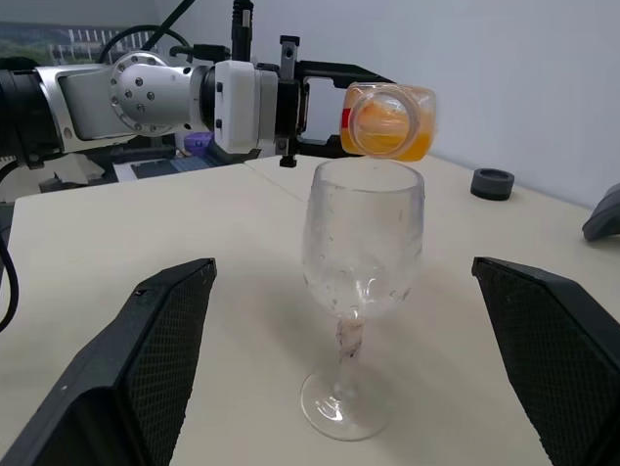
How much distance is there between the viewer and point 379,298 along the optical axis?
0.672 feet

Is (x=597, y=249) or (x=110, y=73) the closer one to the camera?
(x=110, y=73)

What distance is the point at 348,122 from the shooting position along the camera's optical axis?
0.743ft

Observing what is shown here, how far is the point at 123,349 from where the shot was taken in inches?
2.41

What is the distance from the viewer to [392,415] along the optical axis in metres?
0.27

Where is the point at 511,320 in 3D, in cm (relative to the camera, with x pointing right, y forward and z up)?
(4.5, 8.5, -2.0)

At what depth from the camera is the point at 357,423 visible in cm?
26.1

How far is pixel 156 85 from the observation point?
0.27m

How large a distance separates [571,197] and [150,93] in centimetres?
62.8

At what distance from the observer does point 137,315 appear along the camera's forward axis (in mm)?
68

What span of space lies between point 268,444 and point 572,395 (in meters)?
0.22

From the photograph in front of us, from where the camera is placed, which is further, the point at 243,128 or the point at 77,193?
the point at 77,193

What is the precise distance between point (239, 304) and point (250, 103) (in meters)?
0.20

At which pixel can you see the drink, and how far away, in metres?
[388,124], 0.220 metres

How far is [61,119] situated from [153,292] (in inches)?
10.07

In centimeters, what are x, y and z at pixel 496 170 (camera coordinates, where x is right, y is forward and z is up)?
(31.4, 64.7, 10.4)

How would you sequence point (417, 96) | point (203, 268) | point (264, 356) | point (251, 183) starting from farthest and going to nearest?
point (251, 183)
point (264, 356)
point (417, 96)
point (203, 268)

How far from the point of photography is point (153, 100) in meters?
0.27
